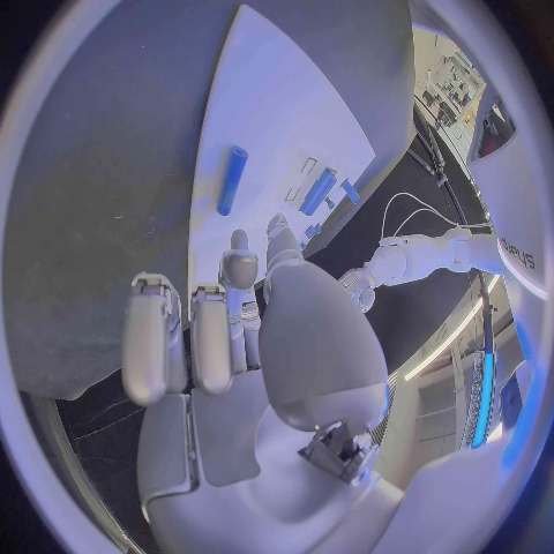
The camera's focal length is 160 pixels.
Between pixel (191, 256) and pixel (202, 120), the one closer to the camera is pixel (202, 120).
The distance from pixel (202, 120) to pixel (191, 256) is 12 centimeters.
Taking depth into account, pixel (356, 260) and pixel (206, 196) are 86 centimeters apart.
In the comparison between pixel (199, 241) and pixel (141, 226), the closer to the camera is pixel (141, 226).
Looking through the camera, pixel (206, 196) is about 12 centimeters away.
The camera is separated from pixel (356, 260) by 80 centimeters.
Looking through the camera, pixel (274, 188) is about 18 centimeters away.
